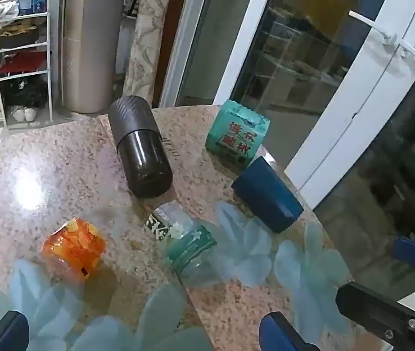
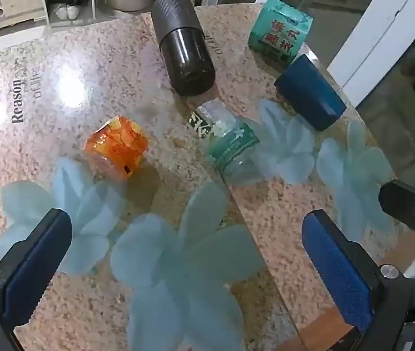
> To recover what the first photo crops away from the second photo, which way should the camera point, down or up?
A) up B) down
B)
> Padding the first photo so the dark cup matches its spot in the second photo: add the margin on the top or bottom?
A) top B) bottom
B)
